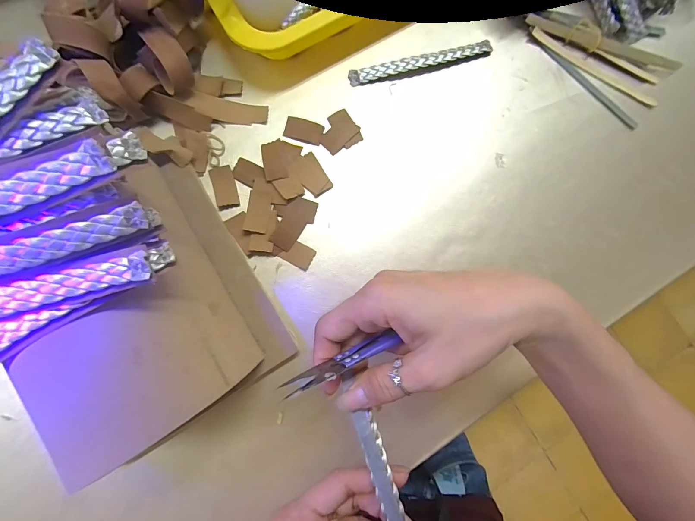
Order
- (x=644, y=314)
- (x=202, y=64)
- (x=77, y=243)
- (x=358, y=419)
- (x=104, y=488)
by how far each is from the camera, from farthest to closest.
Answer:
(x=644, y=314), (x=202, y=64), (x=104, y=488), (x=358, y=419), (x=77, y=243)

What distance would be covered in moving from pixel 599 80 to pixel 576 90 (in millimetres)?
26

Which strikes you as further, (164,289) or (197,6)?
(197,6)

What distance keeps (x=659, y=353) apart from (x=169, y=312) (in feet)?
4.780

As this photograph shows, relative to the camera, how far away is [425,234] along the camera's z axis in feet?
0.983

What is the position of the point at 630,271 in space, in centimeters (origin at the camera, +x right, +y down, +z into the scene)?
(25.7, 1.0, 30.8)

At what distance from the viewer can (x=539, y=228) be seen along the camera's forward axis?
0.310 metres

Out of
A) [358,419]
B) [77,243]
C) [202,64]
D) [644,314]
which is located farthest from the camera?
[644,314]

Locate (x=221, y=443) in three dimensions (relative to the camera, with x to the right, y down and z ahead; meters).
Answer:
(-0.100, 0.145, 0.269)

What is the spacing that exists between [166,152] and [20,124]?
11.4 cm

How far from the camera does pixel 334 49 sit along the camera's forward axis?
1.038 ft

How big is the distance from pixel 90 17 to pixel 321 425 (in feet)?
1.235

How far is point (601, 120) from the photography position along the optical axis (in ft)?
1.071

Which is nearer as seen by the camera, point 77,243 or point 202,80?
point 77,243

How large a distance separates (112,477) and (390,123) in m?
0.368

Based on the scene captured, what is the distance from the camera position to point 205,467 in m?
0.266

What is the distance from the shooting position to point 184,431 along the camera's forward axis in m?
0.269

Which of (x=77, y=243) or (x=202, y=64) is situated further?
(x=202, y=64)

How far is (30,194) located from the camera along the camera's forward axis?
0.148m

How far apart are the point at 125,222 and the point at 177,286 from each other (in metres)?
0.061

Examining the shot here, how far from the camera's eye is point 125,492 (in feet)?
0.854

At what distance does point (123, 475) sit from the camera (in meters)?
0.261

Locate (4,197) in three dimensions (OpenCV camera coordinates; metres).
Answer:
(-0.146, -0.027, 0.145)
